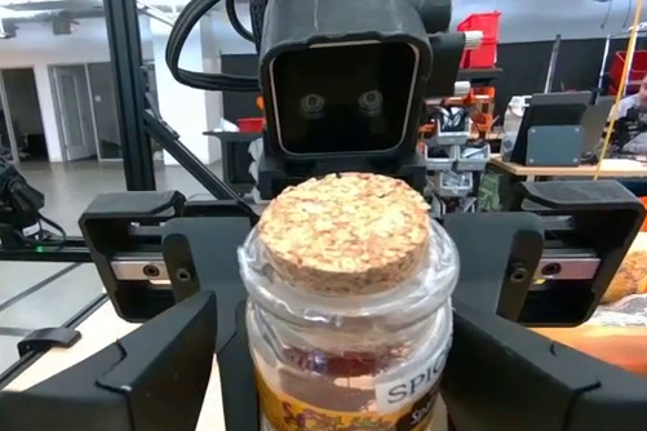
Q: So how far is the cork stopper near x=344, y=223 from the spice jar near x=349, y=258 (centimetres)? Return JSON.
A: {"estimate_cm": 0.9}
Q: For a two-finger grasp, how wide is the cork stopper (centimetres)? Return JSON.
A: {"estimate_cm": 2.8}
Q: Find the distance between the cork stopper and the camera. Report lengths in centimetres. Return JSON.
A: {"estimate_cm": 7.4}
